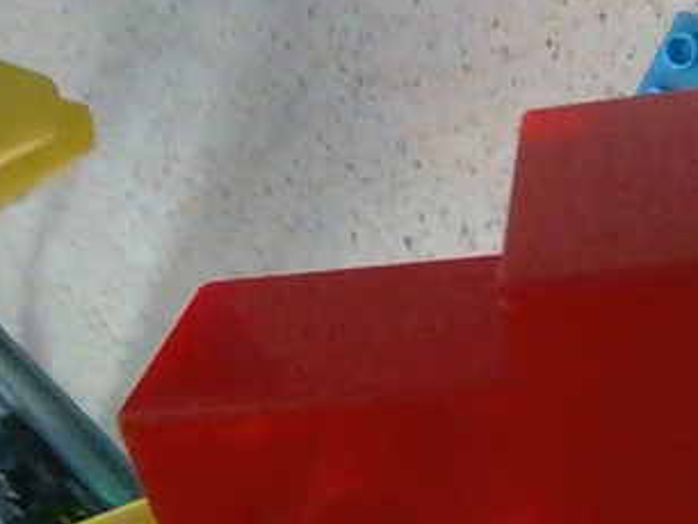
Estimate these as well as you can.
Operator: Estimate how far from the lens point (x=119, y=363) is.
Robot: It's 48.6 cm away.
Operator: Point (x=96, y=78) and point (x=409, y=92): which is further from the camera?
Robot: Point (x=96, y=78) is further away.
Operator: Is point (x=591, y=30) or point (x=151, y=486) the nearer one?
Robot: The nearer one is point (x=151, y=486).
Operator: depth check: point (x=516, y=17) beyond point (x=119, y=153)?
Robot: no
